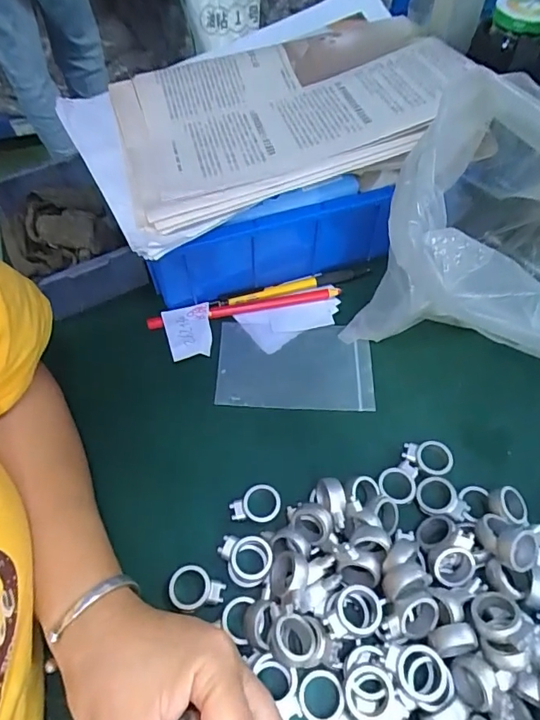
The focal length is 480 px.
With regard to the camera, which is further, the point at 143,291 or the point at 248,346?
the point at 143,291

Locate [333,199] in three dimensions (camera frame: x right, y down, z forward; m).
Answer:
(0.050, -0.126, 0.379)

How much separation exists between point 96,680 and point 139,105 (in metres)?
0.46

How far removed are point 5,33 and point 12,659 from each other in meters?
1.83

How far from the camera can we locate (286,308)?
0.43 metres

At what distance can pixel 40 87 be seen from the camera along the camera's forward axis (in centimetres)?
167.7

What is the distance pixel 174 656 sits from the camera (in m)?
0.22

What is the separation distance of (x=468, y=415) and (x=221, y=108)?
0.35 meters

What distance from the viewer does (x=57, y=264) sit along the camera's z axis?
392mm

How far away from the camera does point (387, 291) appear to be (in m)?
0.40

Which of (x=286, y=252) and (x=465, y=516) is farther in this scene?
(x=286, y=252)

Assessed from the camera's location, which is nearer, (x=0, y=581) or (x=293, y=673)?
(x=0, y=581)

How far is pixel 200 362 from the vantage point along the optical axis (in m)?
0.40

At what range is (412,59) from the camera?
0.40 meters

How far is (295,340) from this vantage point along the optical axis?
1.348ft

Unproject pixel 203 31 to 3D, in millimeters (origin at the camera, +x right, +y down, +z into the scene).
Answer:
(-315, -1564, 2288)

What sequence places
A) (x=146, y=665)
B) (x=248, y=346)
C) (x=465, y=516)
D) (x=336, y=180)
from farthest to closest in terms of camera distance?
(x=248, y=346) → (x=336, y=180) → (x=465, y=516) → (x=146, y=665)

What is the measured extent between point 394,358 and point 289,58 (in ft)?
1.02

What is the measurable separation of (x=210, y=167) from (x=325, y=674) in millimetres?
356

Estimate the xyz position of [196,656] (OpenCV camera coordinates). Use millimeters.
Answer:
(-33, 133, 216)

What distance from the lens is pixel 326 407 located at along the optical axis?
37.6 centimetres

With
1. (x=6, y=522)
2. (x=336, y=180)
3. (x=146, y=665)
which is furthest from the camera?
(x=336, y=180)

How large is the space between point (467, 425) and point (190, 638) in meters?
0.25
